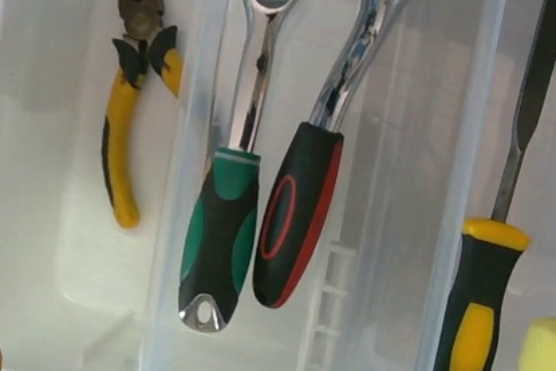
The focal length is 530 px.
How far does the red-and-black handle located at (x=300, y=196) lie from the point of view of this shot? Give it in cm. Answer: 17.4 centimeters
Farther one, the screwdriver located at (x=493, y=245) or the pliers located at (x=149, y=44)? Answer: The pliers
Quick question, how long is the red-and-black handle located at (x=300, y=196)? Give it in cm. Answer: 6.5 centimeters
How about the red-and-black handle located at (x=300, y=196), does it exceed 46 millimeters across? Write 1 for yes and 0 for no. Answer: 0
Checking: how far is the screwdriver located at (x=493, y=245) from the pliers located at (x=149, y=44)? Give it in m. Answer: 0.190 meters
